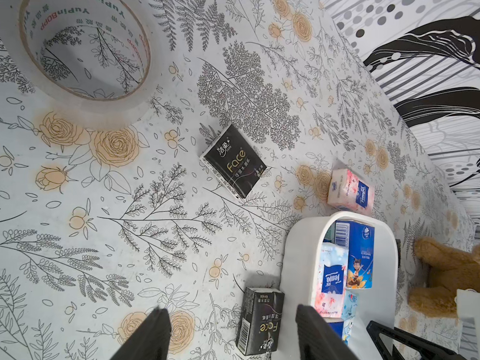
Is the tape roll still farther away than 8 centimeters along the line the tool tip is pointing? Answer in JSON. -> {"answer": true}
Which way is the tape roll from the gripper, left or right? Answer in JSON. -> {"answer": "left"}
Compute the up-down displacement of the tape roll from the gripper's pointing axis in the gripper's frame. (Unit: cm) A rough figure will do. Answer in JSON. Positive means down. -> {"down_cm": -10}
